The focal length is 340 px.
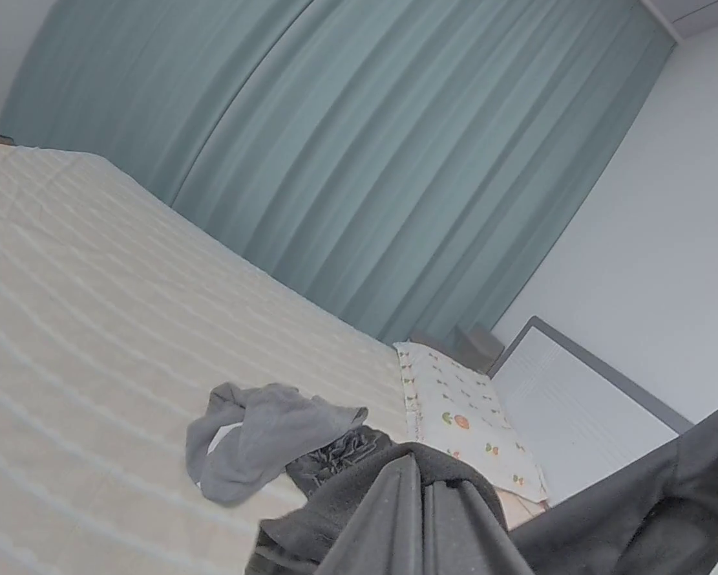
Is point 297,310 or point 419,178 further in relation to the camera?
point 419,178

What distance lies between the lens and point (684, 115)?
982mm

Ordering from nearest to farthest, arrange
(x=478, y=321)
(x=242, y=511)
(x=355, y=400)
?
(x=242, y=511)
(x=355, y=400)
(x=478, y=321)

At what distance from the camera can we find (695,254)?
0.701 m

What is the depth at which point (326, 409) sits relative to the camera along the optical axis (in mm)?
545

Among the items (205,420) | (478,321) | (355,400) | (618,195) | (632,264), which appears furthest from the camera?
(478,321)

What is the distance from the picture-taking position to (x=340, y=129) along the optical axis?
1456 millimetres

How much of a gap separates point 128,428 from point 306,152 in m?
1.342

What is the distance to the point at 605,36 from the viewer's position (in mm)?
1271

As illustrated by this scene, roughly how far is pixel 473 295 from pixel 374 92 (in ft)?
3.660

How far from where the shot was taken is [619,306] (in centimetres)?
92.2

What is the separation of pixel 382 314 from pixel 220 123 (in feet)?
3.921

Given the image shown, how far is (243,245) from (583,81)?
1941 mm

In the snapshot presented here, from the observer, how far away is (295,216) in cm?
154.5

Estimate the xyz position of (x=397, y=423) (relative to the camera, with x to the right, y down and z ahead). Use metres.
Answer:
(0.092, 0.357, 0.840)

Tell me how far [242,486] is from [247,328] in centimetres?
49.3

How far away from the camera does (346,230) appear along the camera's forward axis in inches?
61.20

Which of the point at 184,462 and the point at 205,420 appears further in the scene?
the point at 205,420

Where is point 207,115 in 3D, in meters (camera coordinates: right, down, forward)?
(-0.734, -0.796, 1.449)

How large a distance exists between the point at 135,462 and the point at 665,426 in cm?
103.7

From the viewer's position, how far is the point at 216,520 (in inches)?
14.43

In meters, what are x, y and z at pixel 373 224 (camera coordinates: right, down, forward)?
(0.065, -0.291, 1.545)
